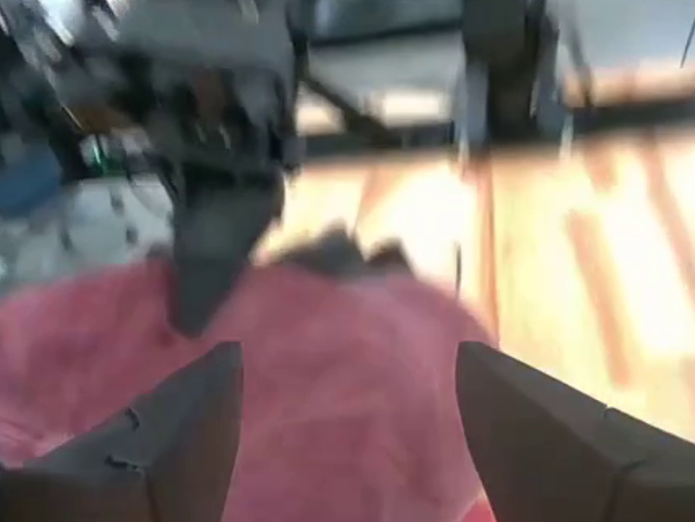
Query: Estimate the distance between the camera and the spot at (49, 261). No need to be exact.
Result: 211 cm
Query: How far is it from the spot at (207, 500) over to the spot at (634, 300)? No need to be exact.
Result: 42 cm
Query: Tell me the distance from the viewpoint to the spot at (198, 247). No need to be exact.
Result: 22 cm
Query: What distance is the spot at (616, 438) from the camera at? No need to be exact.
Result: 7 cm
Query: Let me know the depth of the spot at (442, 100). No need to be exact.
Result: 73 cm
